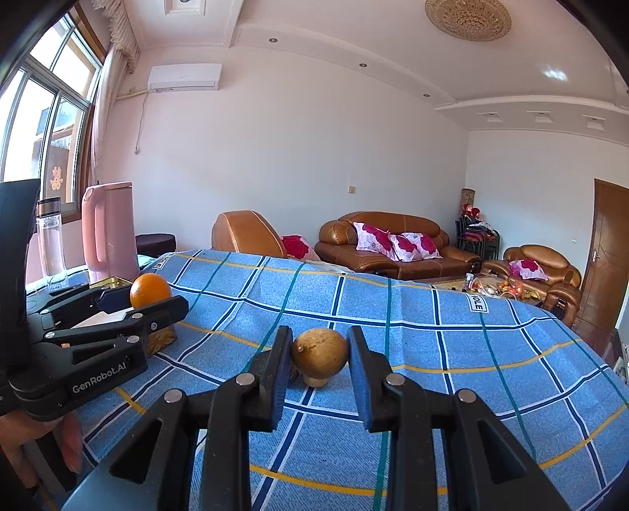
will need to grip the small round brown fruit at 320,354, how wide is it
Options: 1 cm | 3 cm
3 cm
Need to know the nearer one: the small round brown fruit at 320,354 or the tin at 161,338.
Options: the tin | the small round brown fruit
the small round brown fruit
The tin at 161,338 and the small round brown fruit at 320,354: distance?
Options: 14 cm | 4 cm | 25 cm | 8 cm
25 cm
